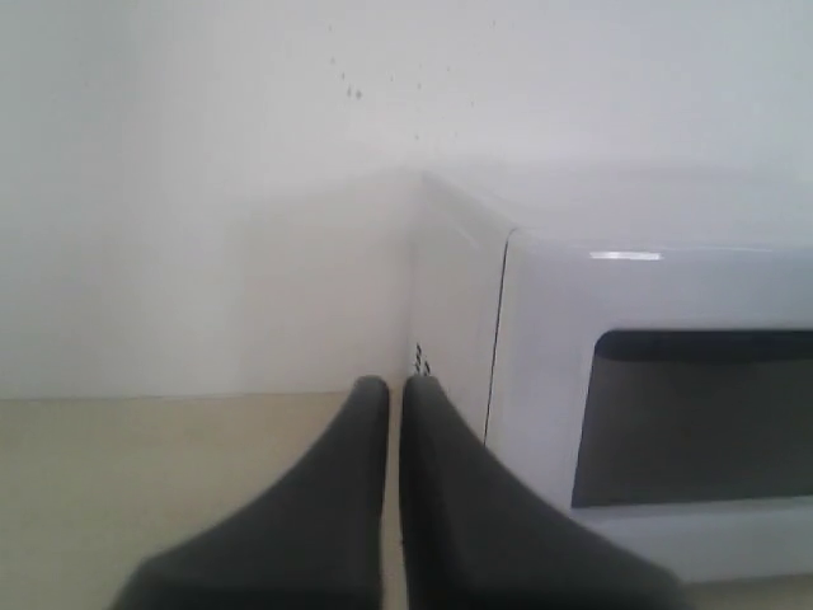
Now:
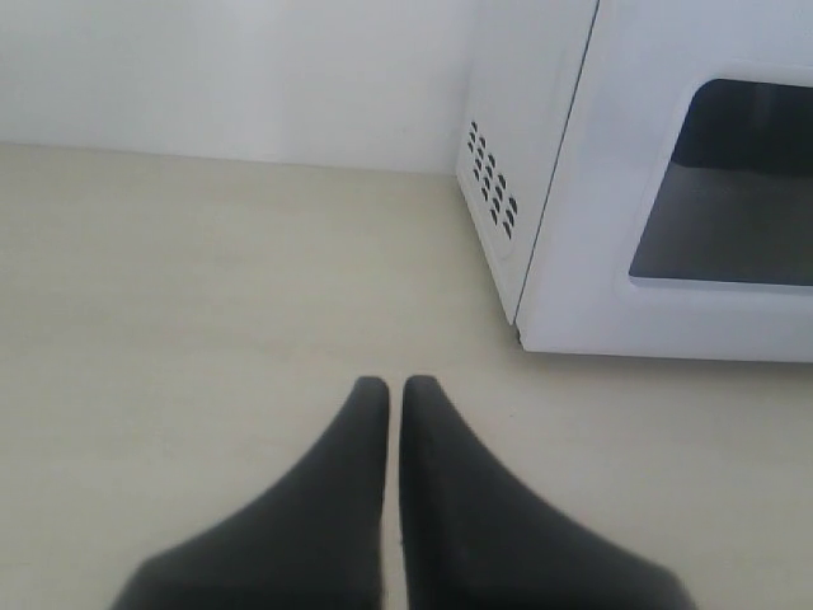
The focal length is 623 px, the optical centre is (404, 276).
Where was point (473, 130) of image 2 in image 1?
[418, 351]
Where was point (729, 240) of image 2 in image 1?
[660, 463]
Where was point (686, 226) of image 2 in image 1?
[618, 454]
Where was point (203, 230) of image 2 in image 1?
[160, 476]
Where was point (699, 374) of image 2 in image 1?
hidden
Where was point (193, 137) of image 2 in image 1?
[154, 376]
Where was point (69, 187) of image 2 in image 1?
[26, 439]
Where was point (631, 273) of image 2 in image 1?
[574, 505]
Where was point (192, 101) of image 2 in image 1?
[154, 342]
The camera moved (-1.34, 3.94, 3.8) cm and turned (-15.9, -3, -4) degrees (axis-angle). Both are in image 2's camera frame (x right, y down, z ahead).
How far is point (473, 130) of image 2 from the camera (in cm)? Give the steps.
In image 1: (418, 351)
Lens distortion: small
Without the rotation = (418, 351) rotated by (15.9, 3, 4) degrees = (452, 179)
Parallax in y = 179 - 130 = 49 px
Pixels from centre = 179 - 276 = -97 px
Depth = (focal length * move down - pixels from centre * move ahead) / parallax = (623 * 3.94 - (-97) * 3.8) / 49 = (2454.62 - (-368.6)) / 49 = 2823.22 / 49 = 57.6 cm
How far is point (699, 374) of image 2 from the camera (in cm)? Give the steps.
In image 1: hidden, so can't triangulate
Estimated depth ≈ 43.7 cm
